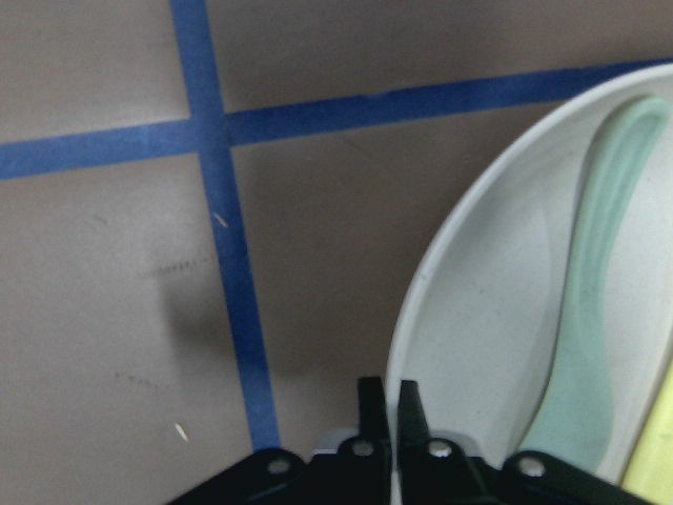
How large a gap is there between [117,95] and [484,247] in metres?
0.131

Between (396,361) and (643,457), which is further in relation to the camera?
(643,457)

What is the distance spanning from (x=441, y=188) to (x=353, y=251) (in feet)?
0.128

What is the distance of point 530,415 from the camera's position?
19.8 cm

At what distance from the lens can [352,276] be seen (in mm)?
179

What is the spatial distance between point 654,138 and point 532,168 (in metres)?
0.048

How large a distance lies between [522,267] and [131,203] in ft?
0.452

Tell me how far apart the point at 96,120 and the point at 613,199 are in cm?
17.9

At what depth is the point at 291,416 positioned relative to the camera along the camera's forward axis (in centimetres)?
18.7

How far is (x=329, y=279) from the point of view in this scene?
0.178m

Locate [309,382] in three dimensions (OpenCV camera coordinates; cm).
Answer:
(-1.3, 4.9, 18.6)

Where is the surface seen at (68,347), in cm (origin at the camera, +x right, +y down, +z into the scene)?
(-9.4, 3.3, 16.7)

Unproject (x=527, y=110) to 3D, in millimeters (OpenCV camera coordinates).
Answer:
(66, -51, 177)

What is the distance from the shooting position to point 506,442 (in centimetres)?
19.6

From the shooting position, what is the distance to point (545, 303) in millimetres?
187

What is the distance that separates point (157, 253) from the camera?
165mm

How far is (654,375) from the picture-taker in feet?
0.670

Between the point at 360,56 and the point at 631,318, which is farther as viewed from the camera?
the point at 631,318

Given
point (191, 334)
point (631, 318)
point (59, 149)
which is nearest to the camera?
point (59, 149)

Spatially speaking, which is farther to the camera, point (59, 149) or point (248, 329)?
point (248, 329)

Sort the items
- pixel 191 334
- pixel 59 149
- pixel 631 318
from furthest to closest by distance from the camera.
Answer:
1. pixel 631 318
2. pixel 191 334
3. pixel 59 149

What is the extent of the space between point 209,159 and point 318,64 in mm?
47

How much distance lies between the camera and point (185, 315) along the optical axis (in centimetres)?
17.2
